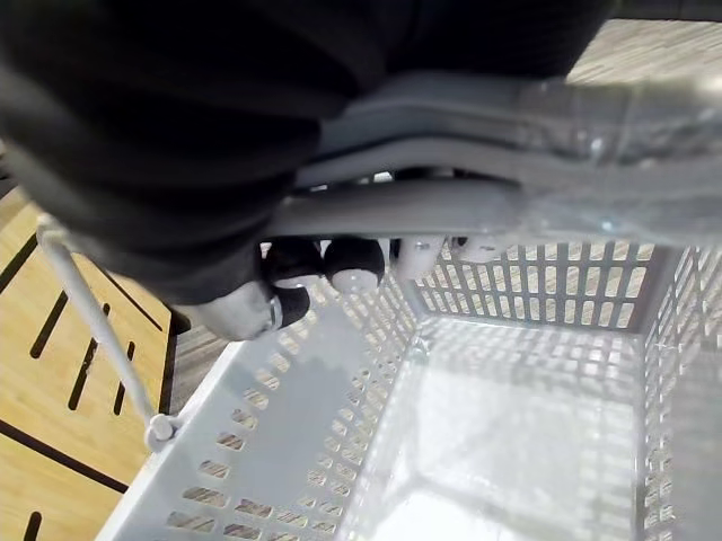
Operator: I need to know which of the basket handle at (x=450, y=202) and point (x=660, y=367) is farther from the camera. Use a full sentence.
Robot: Out of the basket handle at (x=450, y=202) and point (x=660, y=367), the one further from the camera is point (x=660, y=367).
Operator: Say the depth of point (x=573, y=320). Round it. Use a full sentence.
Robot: The distance between the lens and point (x=573, y=320) is 12 inches.
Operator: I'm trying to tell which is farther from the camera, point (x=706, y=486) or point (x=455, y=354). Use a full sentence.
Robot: Of point (x=706, y=486) and point (x=455, y=354), the camera is farther from point (x=455, y=354).
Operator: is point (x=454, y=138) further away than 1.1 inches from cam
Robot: yes
